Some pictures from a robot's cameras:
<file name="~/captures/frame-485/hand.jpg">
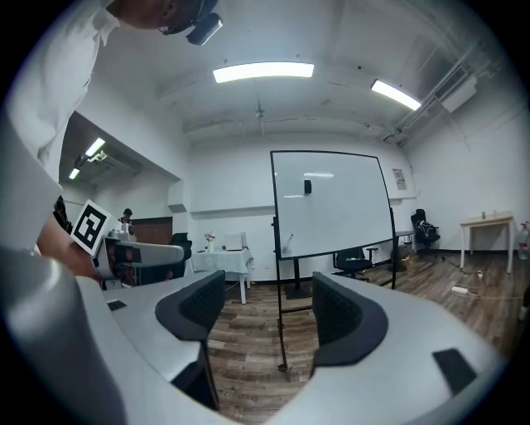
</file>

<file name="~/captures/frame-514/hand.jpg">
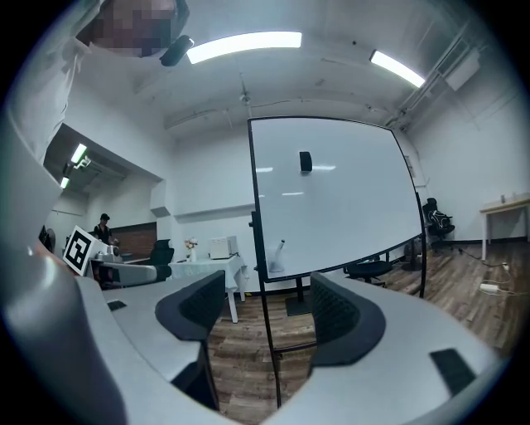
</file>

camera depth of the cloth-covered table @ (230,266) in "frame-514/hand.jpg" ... 4.4 ft
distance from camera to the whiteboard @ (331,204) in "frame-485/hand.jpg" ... 3.2 ft
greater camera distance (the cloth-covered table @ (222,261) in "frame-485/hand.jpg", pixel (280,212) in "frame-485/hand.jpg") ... the cloth-covered table @ (222,261) in "frame-485/hand.jpg"
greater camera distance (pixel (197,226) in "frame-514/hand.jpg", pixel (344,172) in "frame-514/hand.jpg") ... pixel (197,226) in "frame-514/hand.jpg"
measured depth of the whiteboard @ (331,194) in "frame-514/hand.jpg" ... 1.9 ft
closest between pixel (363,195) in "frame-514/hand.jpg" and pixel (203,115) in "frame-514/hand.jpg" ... pixel (363,195) in "frame-514/hand.jpg"
